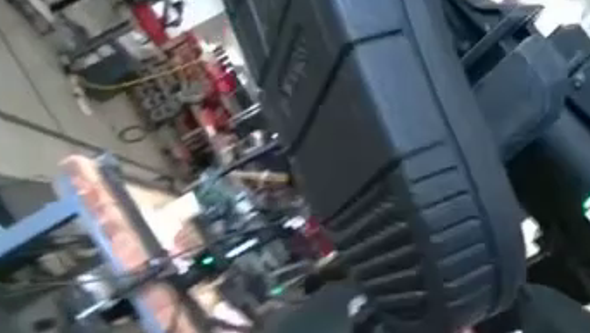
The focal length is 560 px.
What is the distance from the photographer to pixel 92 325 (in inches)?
95.41

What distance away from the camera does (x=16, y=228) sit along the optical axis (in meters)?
1.689

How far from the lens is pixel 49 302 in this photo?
2.393 metres

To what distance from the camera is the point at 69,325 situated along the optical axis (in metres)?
2.416

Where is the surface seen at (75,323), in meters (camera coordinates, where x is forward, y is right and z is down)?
(2.439, -0.893, 0.654)

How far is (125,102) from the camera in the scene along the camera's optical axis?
5.090 m

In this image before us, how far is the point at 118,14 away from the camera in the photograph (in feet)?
17.088

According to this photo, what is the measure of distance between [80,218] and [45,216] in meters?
0.118

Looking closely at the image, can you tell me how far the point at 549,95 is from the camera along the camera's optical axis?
0.151m

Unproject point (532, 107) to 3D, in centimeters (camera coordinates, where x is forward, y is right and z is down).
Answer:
(15.2, 6.8, -1.7)

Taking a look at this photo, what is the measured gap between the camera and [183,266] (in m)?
1.612

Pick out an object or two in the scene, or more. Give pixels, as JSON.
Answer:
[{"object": "ridged sole", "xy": [352, 104]}]
